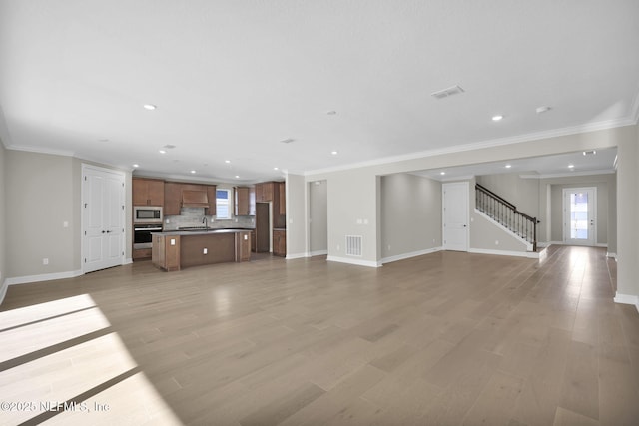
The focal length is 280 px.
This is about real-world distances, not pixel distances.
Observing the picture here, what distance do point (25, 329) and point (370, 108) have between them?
488 cm

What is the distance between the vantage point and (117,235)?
24.6 ft

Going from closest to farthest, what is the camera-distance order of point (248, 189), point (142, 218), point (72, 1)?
1. point (72, 1)
2. point (142, 218)
3. point (248, 189)

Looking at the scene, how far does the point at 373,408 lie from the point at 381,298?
101 inches

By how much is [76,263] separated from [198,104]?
532cm

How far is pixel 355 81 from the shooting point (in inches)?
113

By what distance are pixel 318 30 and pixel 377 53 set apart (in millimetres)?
585

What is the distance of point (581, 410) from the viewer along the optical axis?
1.88m

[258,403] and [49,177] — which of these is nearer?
[258,403]

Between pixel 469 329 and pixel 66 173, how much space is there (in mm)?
7919

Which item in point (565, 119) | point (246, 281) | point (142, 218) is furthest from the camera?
point (142, 218)

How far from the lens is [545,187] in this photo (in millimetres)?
10406

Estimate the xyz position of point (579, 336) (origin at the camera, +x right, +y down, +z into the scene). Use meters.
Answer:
(2.76, 1.31, 3.01)

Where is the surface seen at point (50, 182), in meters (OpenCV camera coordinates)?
(-5.54, -0.64, 5.84)

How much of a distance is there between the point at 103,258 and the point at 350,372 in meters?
7.30

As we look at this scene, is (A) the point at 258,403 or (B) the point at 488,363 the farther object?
(B) the point at 488,363

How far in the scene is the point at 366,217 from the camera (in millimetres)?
7305

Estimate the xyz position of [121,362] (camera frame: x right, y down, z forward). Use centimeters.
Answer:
(-177, 134, 253)

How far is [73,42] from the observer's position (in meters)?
2.20

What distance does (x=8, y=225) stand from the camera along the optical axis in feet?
17.6

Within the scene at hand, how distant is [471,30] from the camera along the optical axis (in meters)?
2.09

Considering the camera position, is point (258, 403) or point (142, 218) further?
point (142, 218)

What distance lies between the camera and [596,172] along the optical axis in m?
9.46
